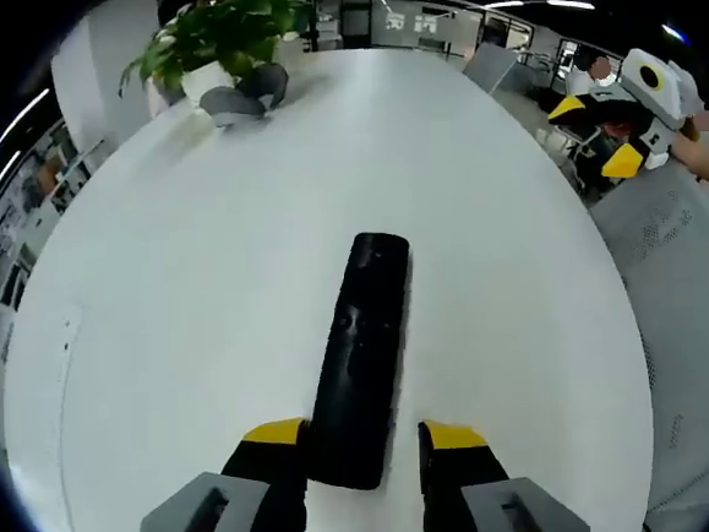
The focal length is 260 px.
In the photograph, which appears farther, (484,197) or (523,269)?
(484,197)

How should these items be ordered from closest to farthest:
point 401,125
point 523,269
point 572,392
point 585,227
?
1. point 572,392
2. point 523,269
3. point 585,227
4. point 401,125

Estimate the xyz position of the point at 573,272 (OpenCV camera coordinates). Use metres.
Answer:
(0.191, 0.000, 0.167)

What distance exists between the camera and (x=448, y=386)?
127 millimetres

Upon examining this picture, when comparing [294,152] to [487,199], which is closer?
[487,199]

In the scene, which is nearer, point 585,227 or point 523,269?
point 523,269

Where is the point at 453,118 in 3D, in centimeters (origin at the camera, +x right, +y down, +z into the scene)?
(15.1, -23.9, 34.1)

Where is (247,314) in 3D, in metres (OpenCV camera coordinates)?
(-0.071, 0.031, 0.160)

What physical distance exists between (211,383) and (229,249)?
0.106 m

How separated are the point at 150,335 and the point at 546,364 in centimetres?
29.1

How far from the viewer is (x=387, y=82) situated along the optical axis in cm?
47.3

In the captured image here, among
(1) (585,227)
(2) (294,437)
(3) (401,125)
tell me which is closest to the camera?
(2) (294,437)

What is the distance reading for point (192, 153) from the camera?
326 mm

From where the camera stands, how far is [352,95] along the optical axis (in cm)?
41.1

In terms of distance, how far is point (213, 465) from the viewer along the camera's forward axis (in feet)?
0.333

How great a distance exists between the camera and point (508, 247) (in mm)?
184

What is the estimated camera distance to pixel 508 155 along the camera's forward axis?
27.7 cm

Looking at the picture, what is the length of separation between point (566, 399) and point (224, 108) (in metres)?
0.503

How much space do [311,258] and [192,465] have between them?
6.52 inches

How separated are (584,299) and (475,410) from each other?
0.140 m

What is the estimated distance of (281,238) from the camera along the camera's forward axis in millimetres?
197

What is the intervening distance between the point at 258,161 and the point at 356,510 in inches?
13.05

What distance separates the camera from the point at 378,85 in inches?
17.96
